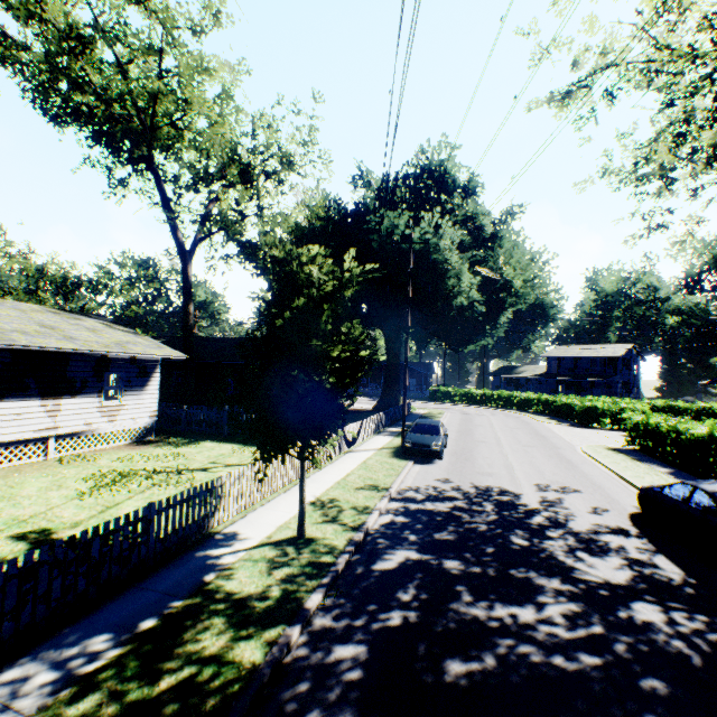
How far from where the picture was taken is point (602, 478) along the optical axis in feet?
50.2

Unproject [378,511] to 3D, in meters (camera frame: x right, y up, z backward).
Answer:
(0.57, -4.42, -10.36)

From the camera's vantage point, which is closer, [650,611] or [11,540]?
[650,611]

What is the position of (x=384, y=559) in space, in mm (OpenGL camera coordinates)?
(582, -4444, -7922)

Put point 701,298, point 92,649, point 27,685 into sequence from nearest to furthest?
point 27,685 → point 92,649 → point 701,298

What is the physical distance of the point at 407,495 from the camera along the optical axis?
12148 mm

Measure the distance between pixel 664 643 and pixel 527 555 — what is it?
2.84 meters

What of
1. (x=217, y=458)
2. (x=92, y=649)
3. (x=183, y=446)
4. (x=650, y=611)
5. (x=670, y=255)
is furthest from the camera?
(x=670, y=255)

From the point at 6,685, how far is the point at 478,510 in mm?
10456

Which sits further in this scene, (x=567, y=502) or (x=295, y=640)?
(x=567, y=502)

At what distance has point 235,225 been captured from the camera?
24234 millimetres

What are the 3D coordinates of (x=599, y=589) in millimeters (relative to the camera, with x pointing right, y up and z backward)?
(4777, -4578, -7094)

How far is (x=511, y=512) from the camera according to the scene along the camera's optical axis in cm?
1098

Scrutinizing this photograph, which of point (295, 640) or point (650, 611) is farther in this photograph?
point (650, 611)

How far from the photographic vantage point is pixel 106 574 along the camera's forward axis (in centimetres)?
631

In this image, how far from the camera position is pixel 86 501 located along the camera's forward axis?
1045 centimetres

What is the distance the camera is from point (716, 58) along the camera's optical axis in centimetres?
1327

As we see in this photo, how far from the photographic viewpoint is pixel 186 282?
23.9 m

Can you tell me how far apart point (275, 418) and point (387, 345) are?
3155 cm

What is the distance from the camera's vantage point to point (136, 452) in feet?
53.9

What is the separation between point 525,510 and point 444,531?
3.47 meters

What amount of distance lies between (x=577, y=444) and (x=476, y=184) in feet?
84.9

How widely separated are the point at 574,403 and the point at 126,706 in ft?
126
